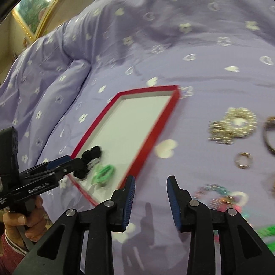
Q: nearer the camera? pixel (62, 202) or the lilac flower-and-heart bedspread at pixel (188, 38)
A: pixel (62, 202)
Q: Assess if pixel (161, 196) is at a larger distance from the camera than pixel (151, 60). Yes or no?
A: no
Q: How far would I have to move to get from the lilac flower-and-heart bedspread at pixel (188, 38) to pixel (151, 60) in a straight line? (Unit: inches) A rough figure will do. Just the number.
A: 6
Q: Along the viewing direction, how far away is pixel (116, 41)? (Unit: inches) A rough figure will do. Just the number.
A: 18
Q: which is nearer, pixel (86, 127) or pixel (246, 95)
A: pixel (246, 95)
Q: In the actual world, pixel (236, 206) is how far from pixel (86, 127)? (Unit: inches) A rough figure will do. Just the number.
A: 17
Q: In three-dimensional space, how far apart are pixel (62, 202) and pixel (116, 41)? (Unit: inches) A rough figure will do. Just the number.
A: 25
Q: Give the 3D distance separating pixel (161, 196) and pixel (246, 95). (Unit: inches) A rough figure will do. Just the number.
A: 9
